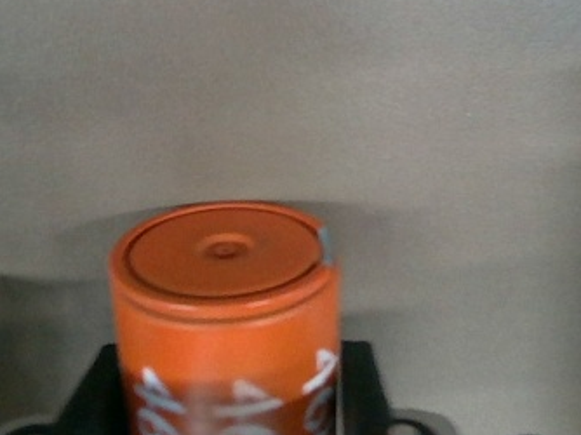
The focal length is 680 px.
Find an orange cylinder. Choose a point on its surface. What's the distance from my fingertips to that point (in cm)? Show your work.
Where the fingertips would meet: pixel (238, 379), depth ~ 16.4 cm
Orange cylinder: pixel (227, 289), depth ~ 12.1 cm
Ahead = object depth - fingertip depth = 12.1 - 16.4 = -4.3 cm
Right of the fingertips ~ 0.1 cm
Down from the fingertips ~ -3.3 cm
Straight-line distance = sqrt(ahead**2 + right**2 + down**2) = sqrt((-4.3)**2 + 0.1**2 + (-3.3)**2) = 5.4 cm
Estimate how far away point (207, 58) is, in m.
0.144
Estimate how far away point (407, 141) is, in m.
0.153
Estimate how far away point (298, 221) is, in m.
0.145
